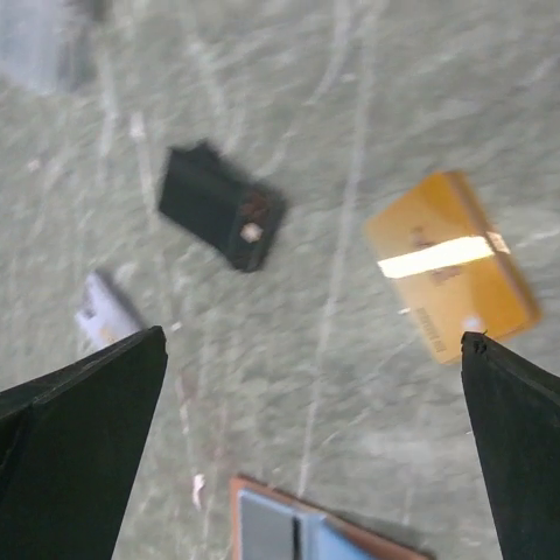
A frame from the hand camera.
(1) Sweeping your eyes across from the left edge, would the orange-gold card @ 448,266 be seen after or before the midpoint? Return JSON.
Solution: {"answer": "after"}
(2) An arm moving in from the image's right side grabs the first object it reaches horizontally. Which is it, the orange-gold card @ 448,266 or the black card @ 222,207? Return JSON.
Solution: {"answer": "the orange-gold card"}
